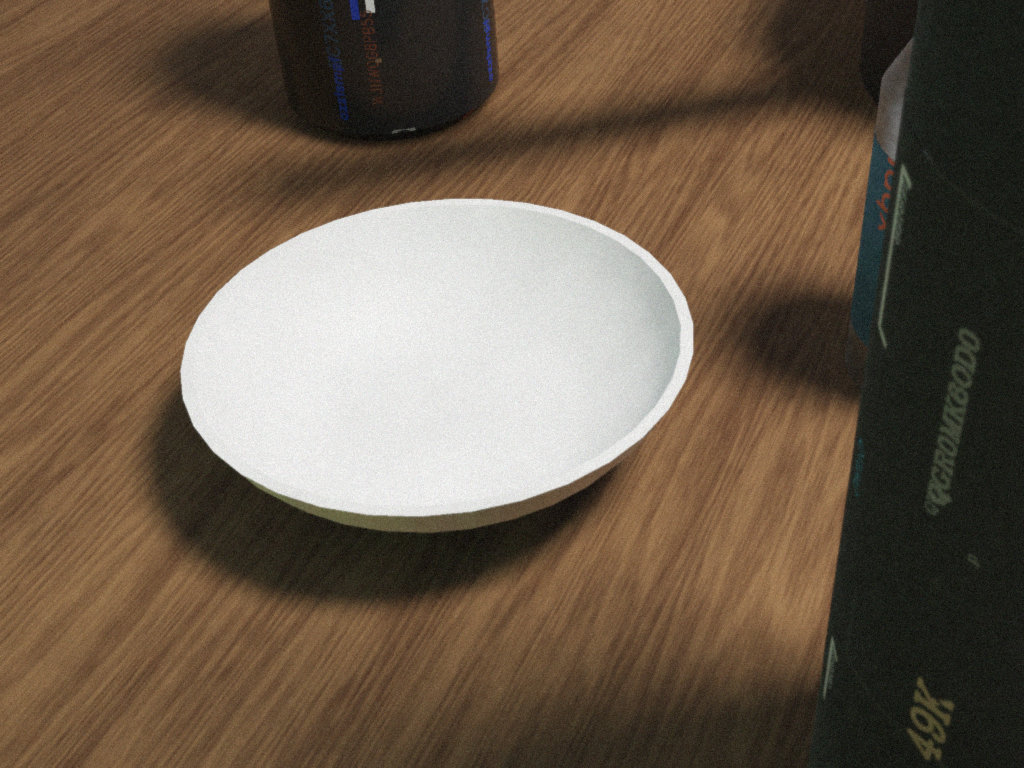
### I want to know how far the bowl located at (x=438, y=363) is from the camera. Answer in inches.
approximately 14 inches

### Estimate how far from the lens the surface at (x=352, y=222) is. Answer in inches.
approximately 15 inches

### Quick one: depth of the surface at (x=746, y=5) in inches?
approximately 21 inches

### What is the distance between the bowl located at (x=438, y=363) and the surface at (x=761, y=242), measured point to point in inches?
approximately 4 inches

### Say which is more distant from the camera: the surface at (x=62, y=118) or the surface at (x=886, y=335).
the surface at (x=62, y=118)

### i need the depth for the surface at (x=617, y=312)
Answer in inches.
approximately 14 inches

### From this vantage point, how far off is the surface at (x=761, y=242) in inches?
approximately 16 inches

